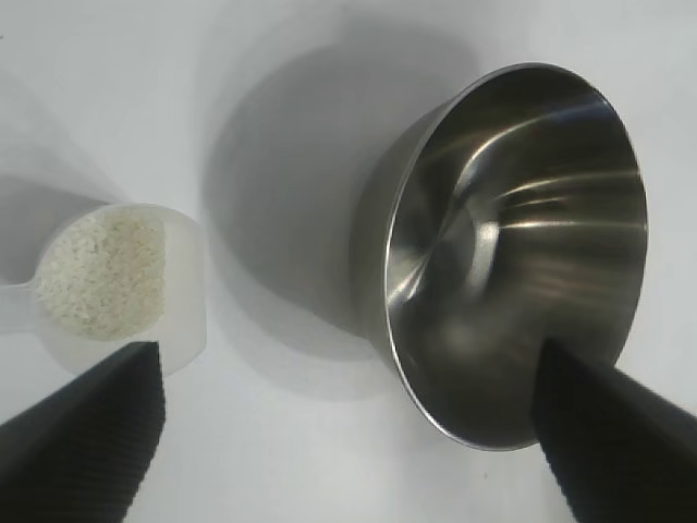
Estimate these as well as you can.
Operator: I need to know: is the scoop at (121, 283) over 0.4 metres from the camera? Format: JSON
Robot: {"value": false}
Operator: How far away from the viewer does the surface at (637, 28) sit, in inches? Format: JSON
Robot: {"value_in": 20.4}
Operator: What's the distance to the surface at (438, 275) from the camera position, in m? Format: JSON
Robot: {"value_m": 0.388}
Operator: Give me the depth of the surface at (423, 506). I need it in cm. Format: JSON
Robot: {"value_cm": 43.2}
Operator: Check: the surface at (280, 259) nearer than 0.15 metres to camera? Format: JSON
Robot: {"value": false}
